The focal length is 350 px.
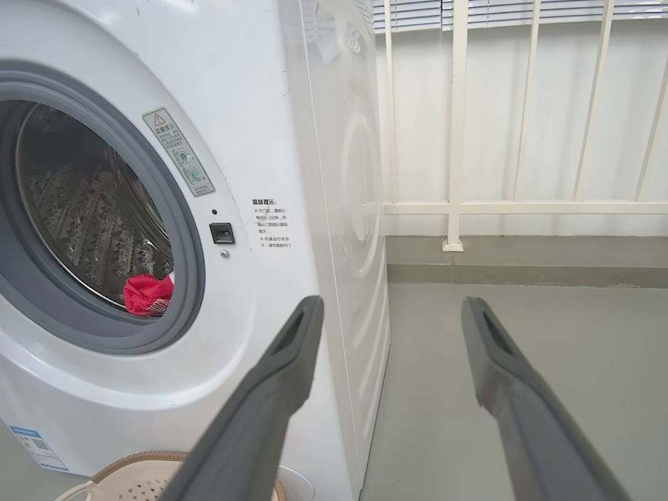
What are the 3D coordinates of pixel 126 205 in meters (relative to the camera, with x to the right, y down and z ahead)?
(-0.457, -0.096, 0.842)

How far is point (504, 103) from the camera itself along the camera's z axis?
1182 millimetres

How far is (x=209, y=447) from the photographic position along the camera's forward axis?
0.063 m

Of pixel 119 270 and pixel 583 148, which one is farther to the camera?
pixel 583 148

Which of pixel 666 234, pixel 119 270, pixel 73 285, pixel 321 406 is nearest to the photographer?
pixel 321 406

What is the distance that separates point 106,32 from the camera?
1.055ft

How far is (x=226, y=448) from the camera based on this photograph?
6.2 cm

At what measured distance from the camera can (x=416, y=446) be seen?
634mm

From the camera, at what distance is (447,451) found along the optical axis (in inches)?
24.04

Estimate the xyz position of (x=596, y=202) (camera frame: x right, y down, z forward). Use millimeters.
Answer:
(908, -170, 1108)

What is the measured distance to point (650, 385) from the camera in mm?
665

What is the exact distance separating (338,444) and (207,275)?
10.85 inches

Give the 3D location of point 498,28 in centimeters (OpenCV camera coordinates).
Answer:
(52.8, -71.7, 110.6)

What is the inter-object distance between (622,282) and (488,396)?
1.327 metres

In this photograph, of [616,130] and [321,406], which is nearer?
[321,406]

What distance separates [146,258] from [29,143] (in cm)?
32.6

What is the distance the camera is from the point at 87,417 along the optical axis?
0.559 m

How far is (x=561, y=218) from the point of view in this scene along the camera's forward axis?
128.5 cm

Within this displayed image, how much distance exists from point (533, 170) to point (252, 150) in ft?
4.006

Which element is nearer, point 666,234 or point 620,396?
point 620,396

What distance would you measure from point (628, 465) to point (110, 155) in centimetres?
119.2

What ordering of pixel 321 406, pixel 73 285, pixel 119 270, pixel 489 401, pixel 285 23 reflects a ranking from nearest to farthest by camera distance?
pixel 489 401 < pixel 285 23 < pixel 321 406 < pixel 73 285 < pixel 119 270

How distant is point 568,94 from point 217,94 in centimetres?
125.3
